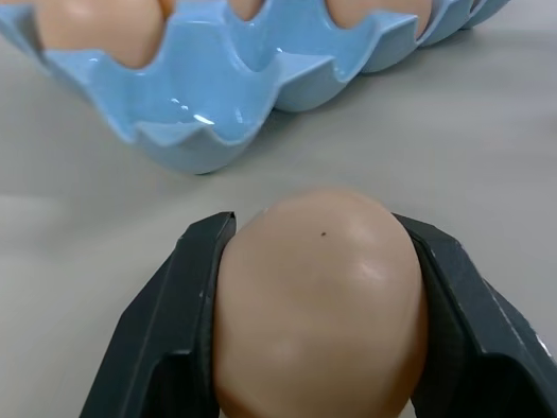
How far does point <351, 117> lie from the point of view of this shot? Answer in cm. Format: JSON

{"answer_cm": 16.0}

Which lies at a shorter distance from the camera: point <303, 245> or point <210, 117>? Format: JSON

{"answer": "point <303, 245>"}

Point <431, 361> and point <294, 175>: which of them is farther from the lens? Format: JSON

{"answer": "point <294, 175>"}

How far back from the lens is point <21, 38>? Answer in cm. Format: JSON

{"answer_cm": 13.5}

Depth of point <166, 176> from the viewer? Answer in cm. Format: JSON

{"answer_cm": 13.4}

